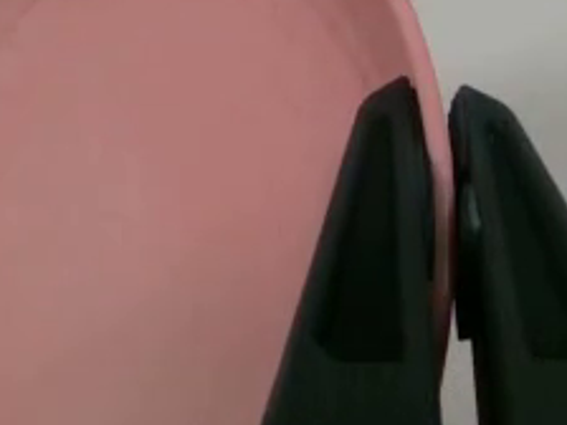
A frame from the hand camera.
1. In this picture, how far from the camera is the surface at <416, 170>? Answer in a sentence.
The surface at <416, 170> has a depth from the camera of 10.2 centimetres.
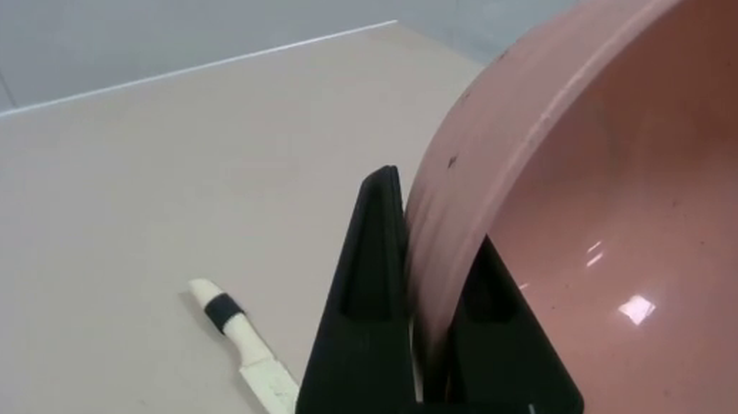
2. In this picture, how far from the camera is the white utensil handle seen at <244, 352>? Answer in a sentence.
The white utensil handle seen at <244, 352> has a depth from the camera of 34.4 centimetres.
